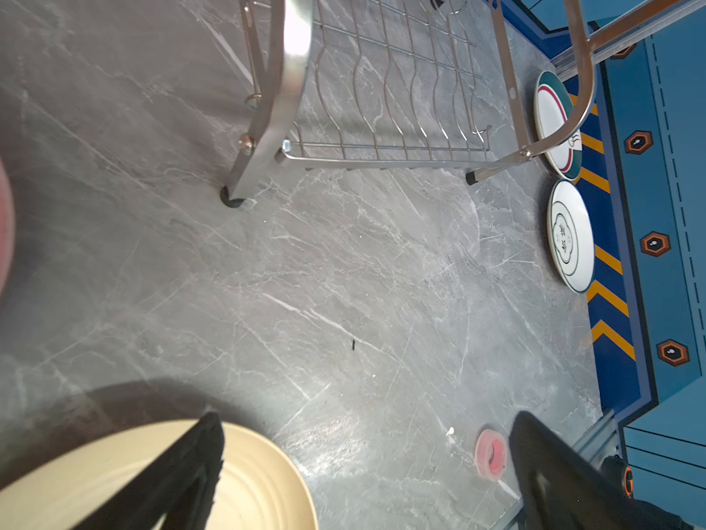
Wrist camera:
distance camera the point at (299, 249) 249 mm
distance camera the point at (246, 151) 150 mm
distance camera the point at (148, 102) 201 mm
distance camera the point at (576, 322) 551 mm
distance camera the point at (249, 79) 240 mm
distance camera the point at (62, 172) 175 mm
